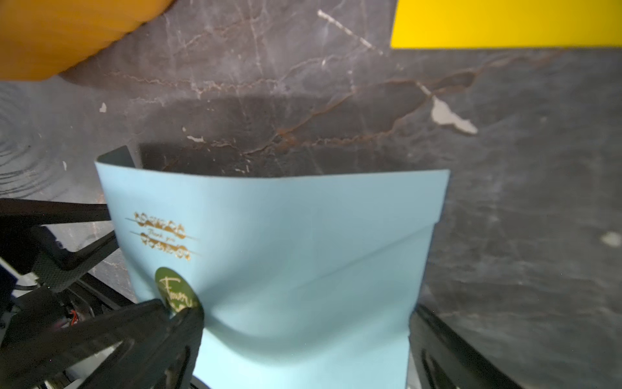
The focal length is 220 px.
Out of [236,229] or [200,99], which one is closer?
[236,229]

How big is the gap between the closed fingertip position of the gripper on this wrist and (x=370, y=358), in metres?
0.037

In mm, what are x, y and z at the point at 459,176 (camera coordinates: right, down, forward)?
(53, -5, 75)

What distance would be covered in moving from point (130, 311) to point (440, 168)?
14.3 centimetres

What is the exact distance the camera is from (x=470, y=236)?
0.078m

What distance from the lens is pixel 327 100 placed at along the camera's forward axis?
0.288 ft

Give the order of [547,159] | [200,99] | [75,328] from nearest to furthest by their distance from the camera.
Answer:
[547,159]
[75,328]
[200,99]

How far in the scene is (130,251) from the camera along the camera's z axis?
11.6 centimetres

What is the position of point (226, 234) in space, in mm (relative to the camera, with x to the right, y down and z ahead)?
(-32, 16, 90)

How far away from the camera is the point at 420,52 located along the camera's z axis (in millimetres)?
71

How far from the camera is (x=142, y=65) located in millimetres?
131

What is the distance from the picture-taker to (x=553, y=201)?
0.066 meters

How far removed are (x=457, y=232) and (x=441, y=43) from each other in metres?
0.060

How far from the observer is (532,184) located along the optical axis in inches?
2.63

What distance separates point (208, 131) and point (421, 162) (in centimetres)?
10.8

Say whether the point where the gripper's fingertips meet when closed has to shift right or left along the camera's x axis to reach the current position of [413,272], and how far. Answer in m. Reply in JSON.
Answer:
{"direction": "right", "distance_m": 0.044}

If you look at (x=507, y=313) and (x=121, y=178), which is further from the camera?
(x=121, y=178)

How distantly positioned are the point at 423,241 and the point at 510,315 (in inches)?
1.50

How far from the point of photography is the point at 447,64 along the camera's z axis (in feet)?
0.224

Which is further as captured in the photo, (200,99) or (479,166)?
(200,99)

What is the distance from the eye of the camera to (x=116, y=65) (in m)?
0.142

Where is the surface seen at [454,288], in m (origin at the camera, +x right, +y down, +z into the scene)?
(0.059, 0.035, 0.085)

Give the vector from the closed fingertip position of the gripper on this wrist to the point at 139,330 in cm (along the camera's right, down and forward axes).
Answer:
(-7.7, 0.8, 0.5)

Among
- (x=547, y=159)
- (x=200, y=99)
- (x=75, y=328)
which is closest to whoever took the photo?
(x=547, y=159)

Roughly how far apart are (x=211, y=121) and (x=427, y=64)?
103 millimetres

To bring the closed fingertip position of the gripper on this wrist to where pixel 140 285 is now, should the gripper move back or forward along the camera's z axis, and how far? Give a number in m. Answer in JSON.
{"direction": "forward", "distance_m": 0.025}
